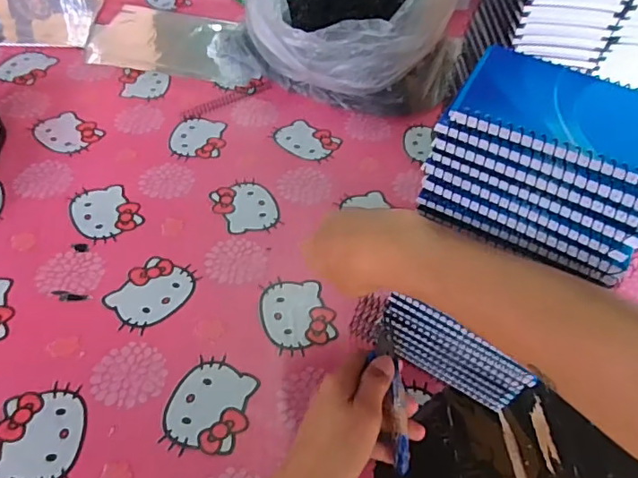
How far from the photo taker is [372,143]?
70.6cm

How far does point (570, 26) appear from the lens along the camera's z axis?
1.567 feet

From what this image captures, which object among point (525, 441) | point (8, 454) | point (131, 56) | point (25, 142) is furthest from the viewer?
point (131, 56)

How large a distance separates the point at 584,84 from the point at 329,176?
0.370m

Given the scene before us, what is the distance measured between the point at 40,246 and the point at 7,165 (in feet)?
0.493

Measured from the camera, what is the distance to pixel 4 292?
1.689ft

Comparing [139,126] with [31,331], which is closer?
[31,331]

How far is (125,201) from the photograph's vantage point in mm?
609

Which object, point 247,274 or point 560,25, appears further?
point 247,274

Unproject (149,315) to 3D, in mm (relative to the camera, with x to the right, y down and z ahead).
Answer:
(-173, 77, 514)

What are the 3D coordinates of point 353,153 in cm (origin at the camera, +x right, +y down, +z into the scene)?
(4.6, -11.6, 69.4)

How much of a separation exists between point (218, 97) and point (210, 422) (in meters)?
0.481

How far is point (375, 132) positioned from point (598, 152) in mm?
456

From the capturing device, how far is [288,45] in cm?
69.6

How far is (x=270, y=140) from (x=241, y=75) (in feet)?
0.617

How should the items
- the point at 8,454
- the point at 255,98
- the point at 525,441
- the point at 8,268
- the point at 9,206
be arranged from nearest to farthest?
the point at 8,454 < the point at 525,441 < the point at 8,268 < the point at 9,206 < the point at 255,98

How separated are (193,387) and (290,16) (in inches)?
20.93

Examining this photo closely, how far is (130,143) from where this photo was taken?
0.673 meters

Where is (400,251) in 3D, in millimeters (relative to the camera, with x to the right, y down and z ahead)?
(49, 8, 316)

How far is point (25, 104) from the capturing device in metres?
0.704

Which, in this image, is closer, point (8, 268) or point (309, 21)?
point (8, 268)

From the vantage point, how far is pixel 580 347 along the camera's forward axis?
0.860ft

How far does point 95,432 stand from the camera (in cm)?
43.6
